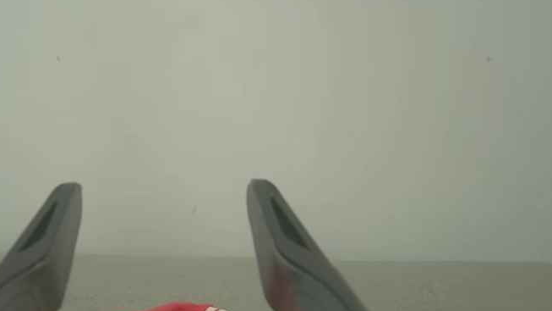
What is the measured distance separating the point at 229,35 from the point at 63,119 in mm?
283

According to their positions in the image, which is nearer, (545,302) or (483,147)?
(545,302)

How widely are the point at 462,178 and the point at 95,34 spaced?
1.800ft

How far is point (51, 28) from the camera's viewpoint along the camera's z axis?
22.34 inches

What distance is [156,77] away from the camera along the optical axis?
586 mm

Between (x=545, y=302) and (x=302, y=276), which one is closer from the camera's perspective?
(x=302, y=276)

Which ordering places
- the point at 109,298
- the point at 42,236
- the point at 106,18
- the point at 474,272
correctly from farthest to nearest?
the point at 106,18
the point at 474,272
the point at 109,298
the point at 42,236

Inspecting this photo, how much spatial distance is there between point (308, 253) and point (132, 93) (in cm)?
55.8

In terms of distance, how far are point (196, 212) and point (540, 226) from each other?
47.3 centimetres

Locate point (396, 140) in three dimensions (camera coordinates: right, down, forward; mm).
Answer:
(156, -20, 611)

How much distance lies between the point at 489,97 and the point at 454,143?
69mm

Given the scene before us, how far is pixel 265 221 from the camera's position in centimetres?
9.7

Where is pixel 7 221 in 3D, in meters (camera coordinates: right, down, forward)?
(-0.461, 0.112, 0.633)

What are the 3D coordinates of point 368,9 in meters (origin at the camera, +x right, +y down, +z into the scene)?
(0.113, -0.183, 0.574)

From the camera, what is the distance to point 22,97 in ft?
1.929

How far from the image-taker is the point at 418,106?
0.602m

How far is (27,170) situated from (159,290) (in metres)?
0.372

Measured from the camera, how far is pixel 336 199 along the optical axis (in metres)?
0.629

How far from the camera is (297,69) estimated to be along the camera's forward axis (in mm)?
588

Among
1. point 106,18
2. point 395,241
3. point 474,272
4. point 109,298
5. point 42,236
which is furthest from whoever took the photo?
point 395,241

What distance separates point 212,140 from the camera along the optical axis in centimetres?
60.7

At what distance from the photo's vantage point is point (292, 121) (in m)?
0.603
